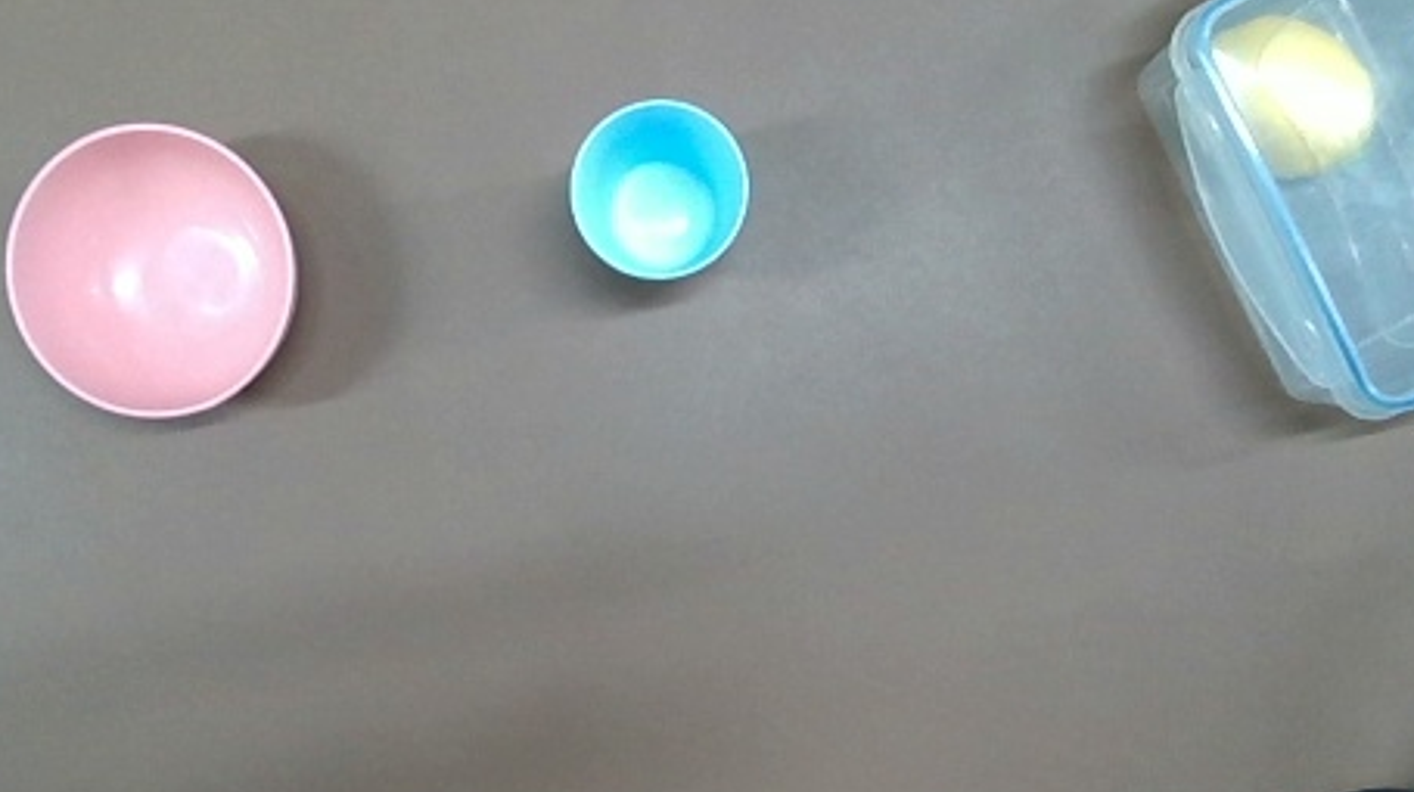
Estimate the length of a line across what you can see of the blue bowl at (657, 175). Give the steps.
True size ≈ 8.0 cm
Edge pixels: (570, 189), (747, 189)
Size in the image = 747 - 570 = 177 px
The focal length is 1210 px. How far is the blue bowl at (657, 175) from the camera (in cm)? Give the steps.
Distance = focal length * true size / size in the image = 1210 * 8.0 / 177 = 54.7 cm
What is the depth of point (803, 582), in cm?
60.7
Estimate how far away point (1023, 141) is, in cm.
58.5
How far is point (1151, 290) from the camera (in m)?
0.591
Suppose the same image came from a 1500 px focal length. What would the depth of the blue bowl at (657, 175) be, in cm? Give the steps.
Distance = focal length * true size / size in the image = 1500 * 8.0 / 177 = 67.8 cm
